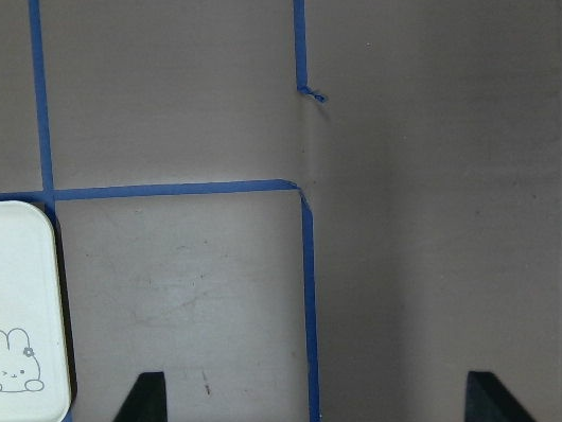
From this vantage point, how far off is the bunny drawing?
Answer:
0.470 meters
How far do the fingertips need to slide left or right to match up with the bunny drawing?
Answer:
Left by 0.274 meters
